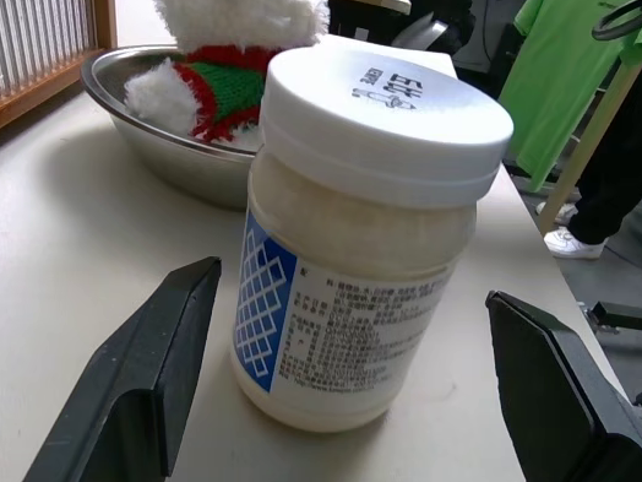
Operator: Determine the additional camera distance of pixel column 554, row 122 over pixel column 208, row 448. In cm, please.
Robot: about 79.3 cm
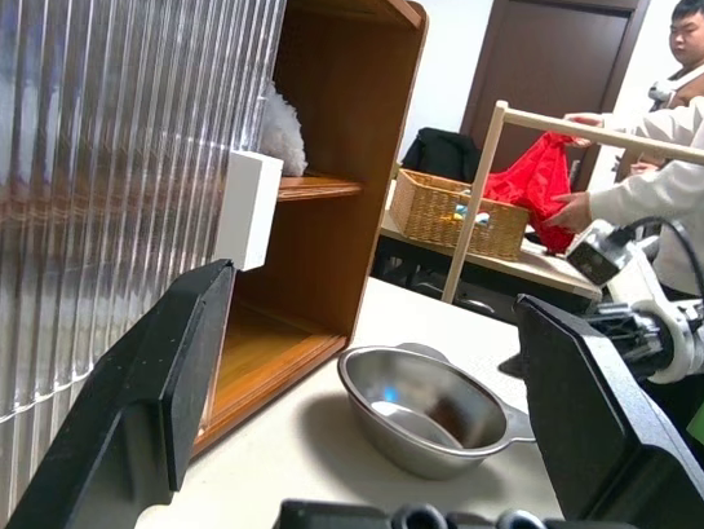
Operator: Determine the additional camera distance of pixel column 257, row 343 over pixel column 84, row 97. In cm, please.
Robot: about 29.3 cm
